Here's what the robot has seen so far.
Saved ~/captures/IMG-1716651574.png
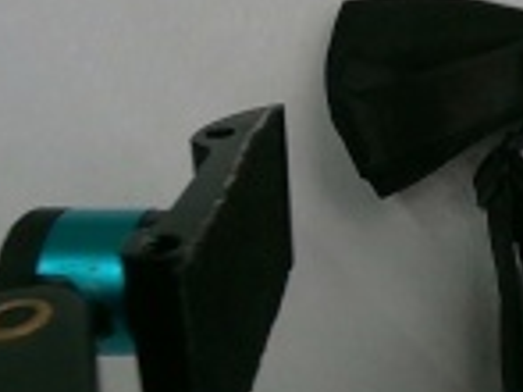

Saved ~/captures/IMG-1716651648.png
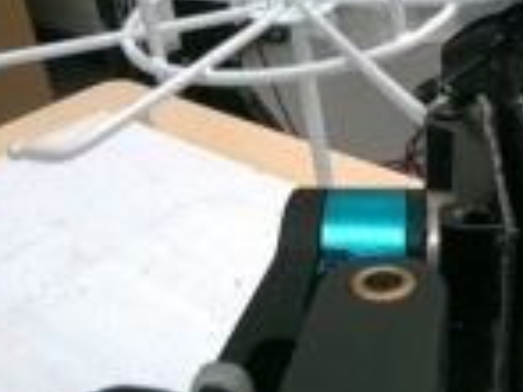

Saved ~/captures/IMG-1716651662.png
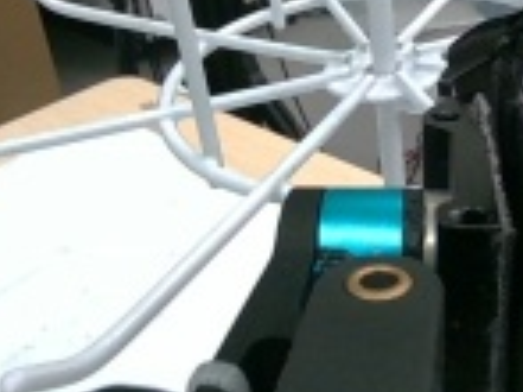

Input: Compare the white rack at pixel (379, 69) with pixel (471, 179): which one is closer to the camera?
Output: pixel (471, 179)
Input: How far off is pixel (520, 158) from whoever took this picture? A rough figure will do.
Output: around 0.10 meters
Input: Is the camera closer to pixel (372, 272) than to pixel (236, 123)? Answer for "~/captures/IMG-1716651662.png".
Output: yes
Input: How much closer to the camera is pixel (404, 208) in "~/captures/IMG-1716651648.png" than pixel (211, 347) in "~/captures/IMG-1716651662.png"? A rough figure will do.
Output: 0.31 meters
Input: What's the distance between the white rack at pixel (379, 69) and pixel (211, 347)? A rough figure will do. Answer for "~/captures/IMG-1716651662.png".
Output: around 0.26 meters
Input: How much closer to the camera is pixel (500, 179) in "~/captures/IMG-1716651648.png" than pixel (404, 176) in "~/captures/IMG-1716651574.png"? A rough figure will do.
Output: 0.05 meters
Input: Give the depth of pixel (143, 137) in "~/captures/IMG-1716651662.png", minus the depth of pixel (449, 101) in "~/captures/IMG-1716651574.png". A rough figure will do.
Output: 0.46 meters
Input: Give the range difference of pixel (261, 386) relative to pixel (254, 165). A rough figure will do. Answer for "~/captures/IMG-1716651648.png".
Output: around -0.51 meters
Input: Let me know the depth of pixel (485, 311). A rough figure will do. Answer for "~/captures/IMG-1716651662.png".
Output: around 0.08 meters
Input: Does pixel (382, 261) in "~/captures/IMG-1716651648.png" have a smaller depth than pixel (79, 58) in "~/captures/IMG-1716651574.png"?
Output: yes
